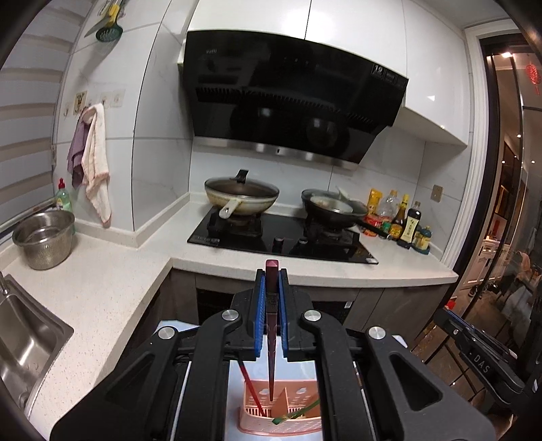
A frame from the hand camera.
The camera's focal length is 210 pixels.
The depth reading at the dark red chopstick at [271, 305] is 4.6 inches.
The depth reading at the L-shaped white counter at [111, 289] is 15.5 inches.
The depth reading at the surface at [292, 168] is 43.8 inches.
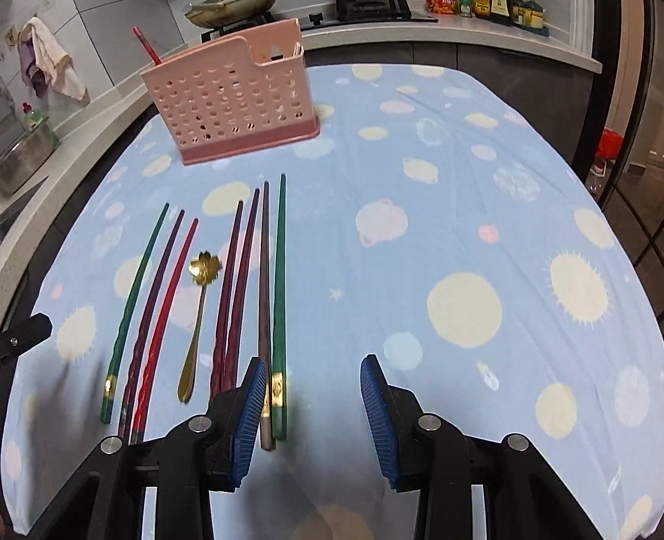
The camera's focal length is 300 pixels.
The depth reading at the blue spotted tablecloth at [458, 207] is 9.4 inches.
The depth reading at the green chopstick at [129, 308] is 8.8 inches.
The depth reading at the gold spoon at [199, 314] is 8.3 inches.
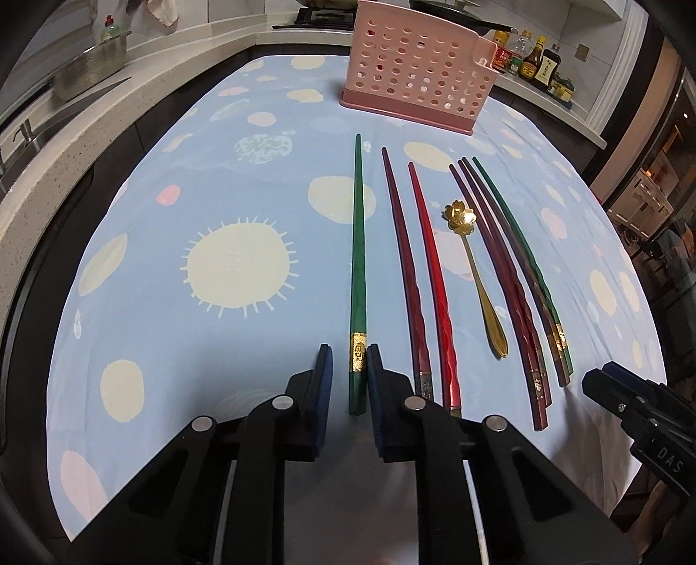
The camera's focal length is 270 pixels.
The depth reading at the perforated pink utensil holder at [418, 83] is 9.5 inches.
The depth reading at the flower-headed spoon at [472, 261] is 6.8 inches.
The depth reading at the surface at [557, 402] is 4.9 inches.
